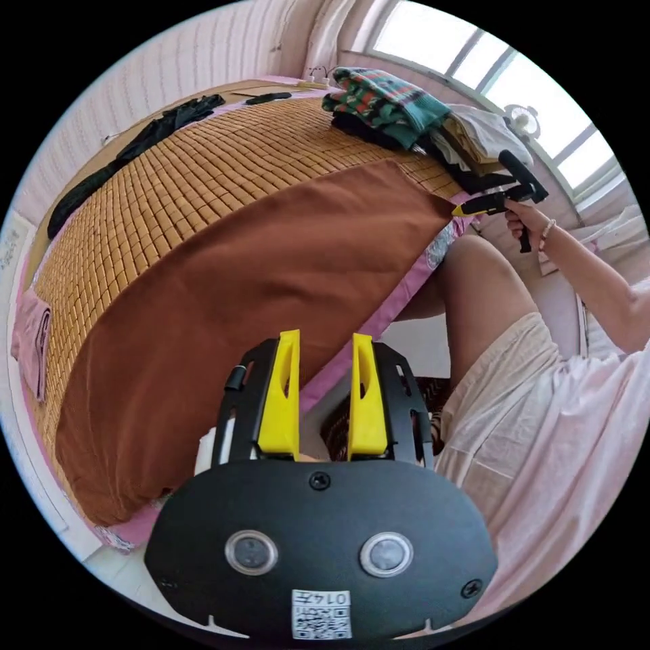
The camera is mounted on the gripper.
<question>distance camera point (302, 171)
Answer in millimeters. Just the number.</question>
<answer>319</answer>
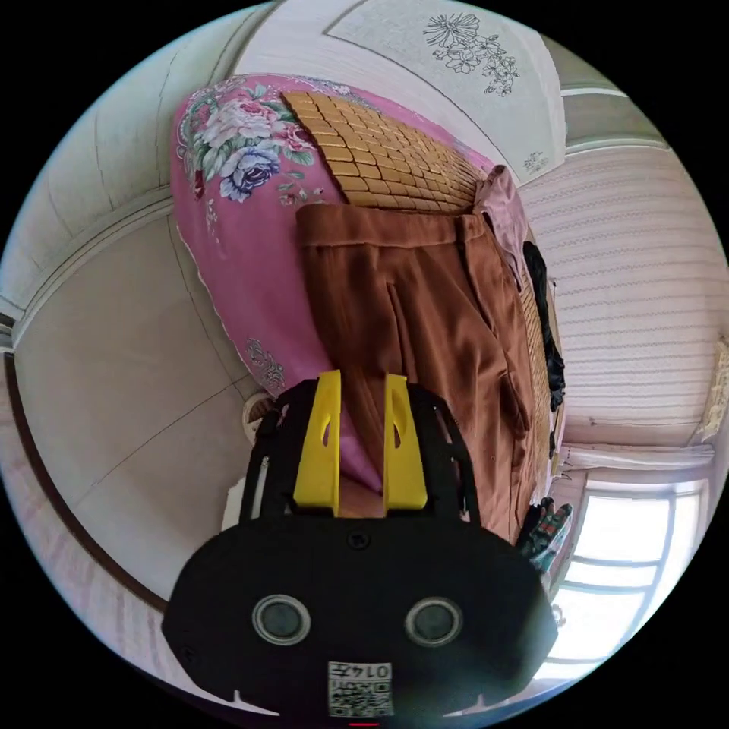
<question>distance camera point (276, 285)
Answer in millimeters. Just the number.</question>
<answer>164</answer>
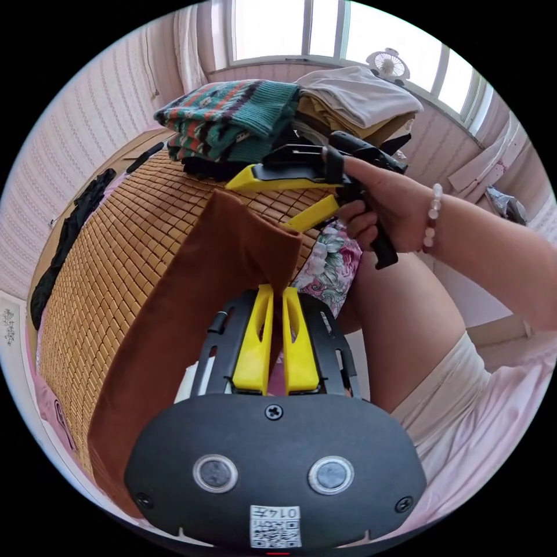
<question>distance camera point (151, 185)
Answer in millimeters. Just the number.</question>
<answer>383</answer>
